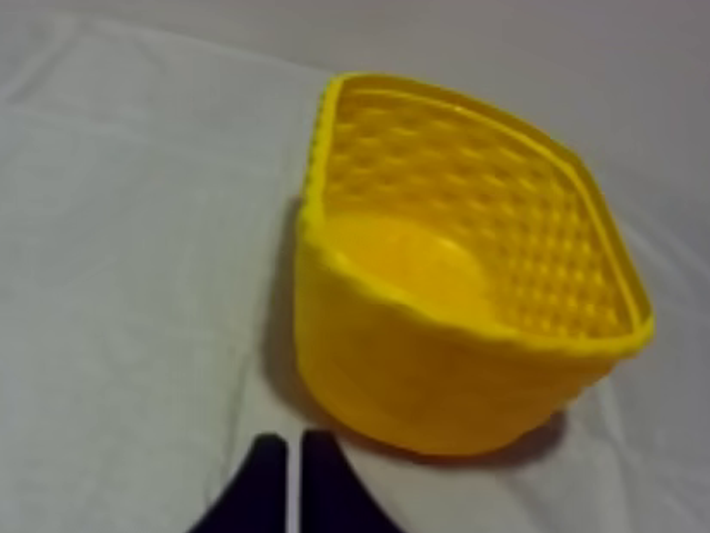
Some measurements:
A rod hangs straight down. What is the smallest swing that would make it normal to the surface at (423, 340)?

82 degrees

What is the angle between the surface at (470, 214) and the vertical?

13 degrees

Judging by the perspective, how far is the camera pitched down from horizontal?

39 degrees

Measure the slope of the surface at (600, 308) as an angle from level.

78 degrees

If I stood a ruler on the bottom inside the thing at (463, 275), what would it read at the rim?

10.3 cm

